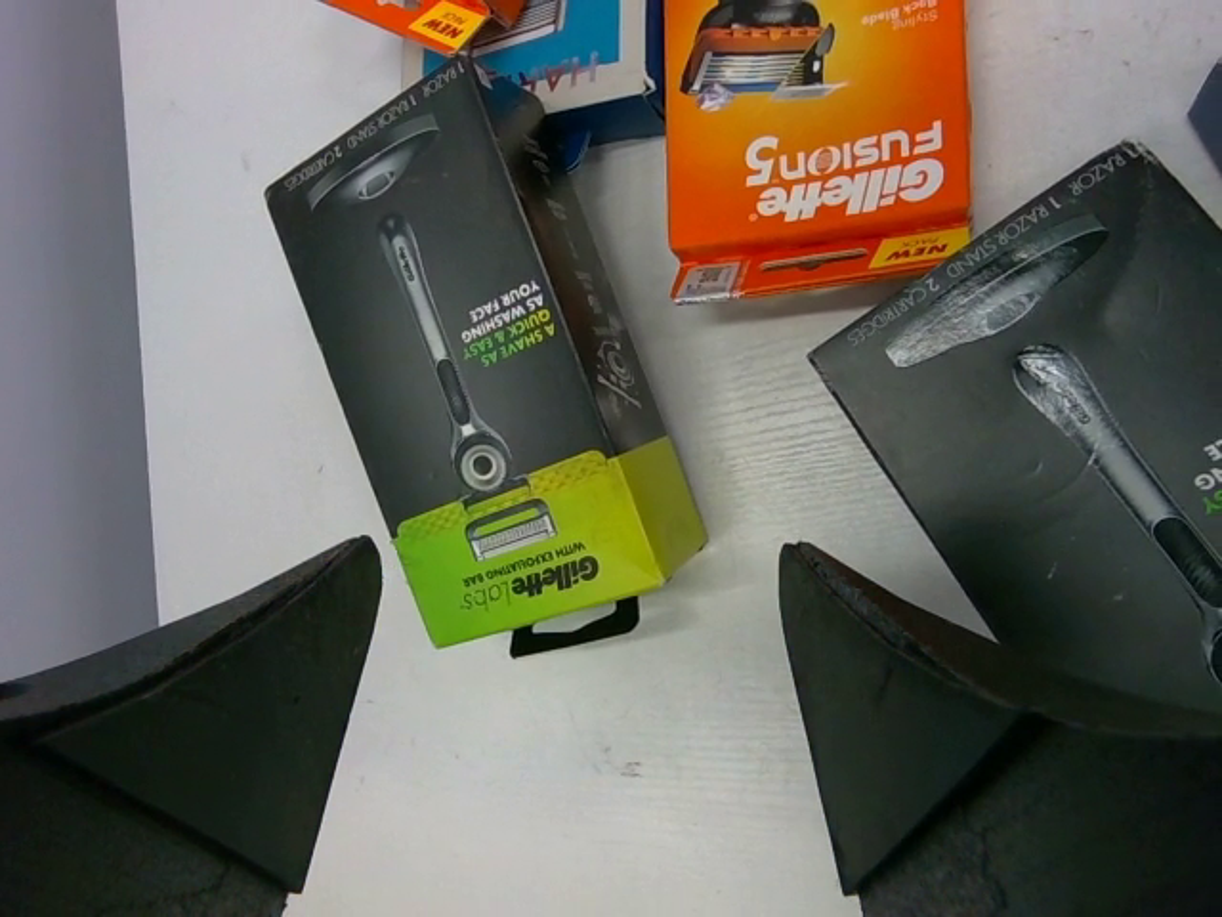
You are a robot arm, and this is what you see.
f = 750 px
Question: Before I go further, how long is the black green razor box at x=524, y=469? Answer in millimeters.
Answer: 178mm

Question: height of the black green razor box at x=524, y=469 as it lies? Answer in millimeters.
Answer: 86mm

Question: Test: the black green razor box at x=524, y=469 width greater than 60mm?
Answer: Yes

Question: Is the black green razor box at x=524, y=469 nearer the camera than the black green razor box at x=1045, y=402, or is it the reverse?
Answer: The black green razor box at x=1045, y=402

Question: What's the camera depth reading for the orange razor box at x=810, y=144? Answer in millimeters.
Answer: 250mm

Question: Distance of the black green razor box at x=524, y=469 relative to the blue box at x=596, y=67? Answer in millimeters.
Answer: 152mm

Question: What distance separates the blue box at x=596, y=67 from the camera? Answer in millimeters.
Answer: 276mm

